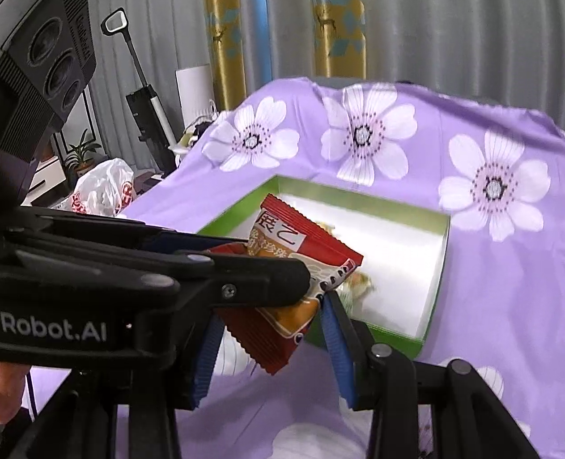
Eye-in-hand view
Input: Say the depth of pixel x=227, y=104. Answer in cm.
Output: 119.2 centimeters
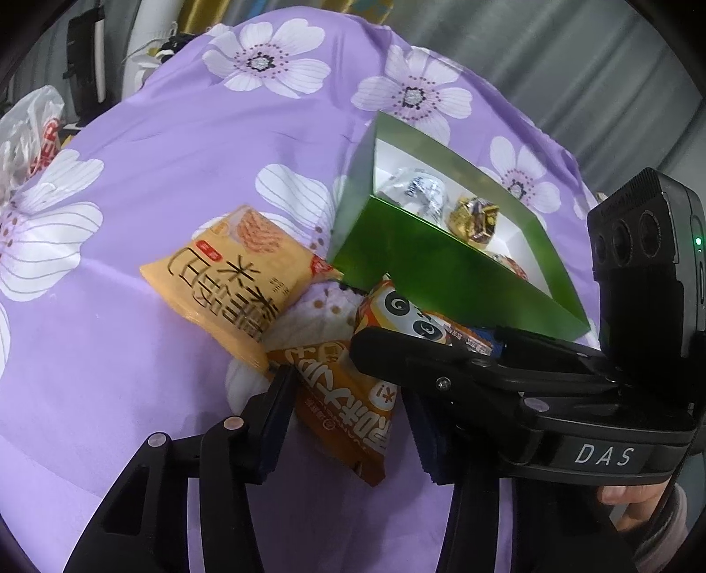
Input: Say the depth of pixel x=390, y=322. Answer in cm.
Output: 11.1 centimeters
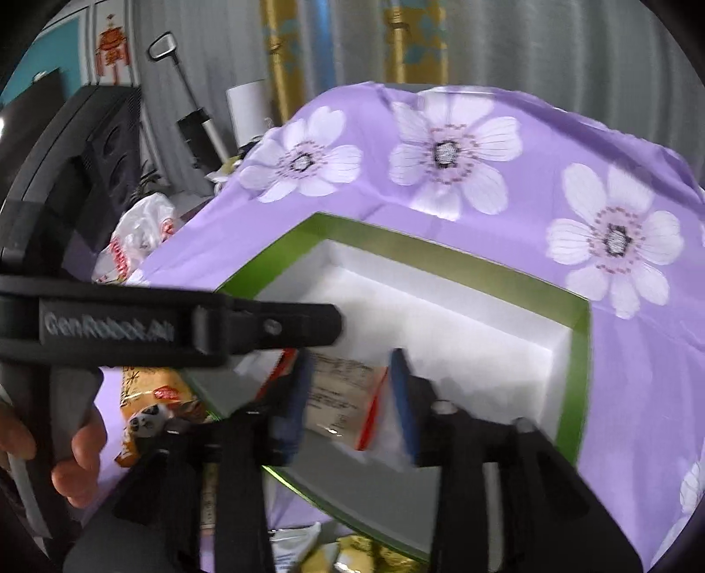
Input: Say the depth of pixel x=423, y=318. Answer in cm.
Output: 24.6 centimeters
